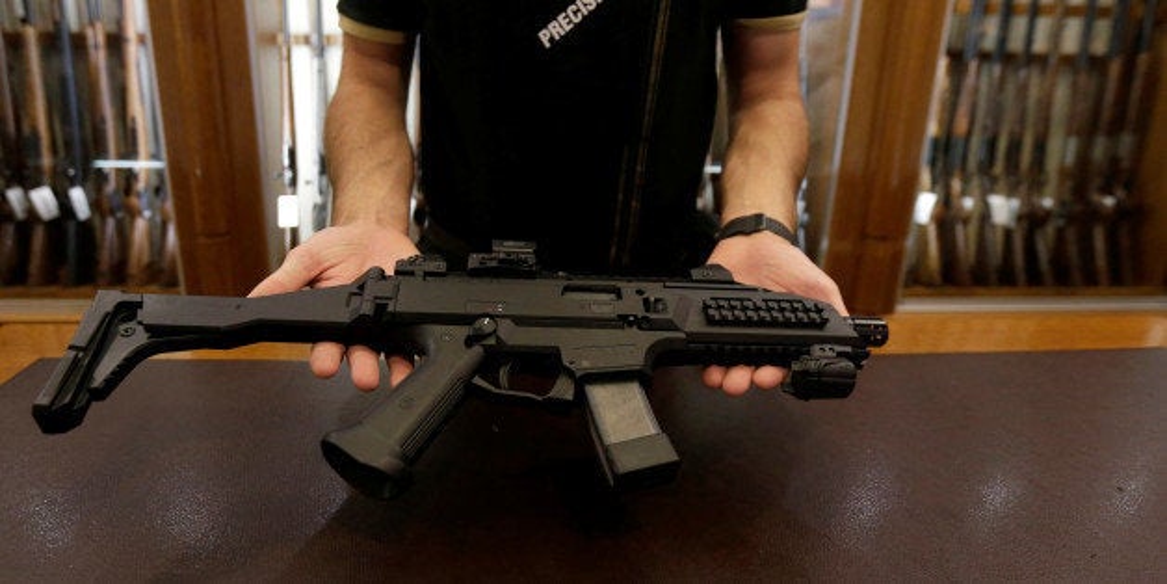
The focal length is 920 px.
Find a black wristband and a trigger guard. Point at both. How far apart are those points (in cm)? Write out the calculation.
Black wristband: pixel (755, 227), depth ≈ 93.7 cm
Trigger guard: pixel (550, 395), depth ≈ 70.4 cm
Offset in the image plane ≈ 24.6 cm
Depth offset = 93.7 - 70.4 = 23.3 cm
Distance = √(offset in the image plane² + depth offset²) = √(24.6² + 23.3²) = 33.9 cm
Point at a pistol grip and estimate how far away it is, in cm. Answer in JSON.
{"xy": [404, 417], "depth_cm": 64.7}
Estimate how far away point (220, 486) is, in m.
0.708
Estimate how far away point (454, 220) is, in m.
1.061
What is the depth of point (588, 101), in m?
0.963
